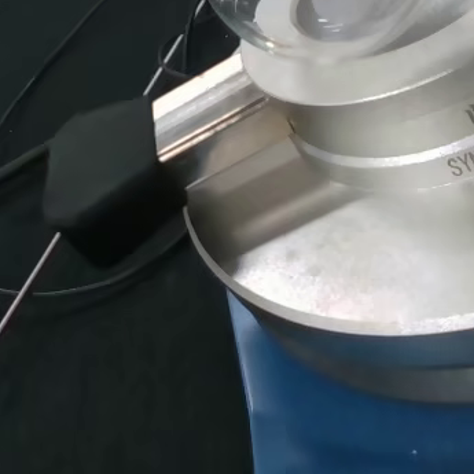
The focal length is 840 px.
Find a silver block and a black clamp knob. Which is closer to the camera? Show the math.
Silver block: pixel (473, 131), depth: about 16.3 cm
Black clamp knob: pixel (109, 183), depth: about 19.3 cm
Comparison: 16.3 < 19.3
Closer to the camera: silver block
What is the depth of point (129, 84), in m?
0.468
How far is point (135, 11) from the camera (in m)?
0.528
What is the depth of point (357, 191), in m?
0.183
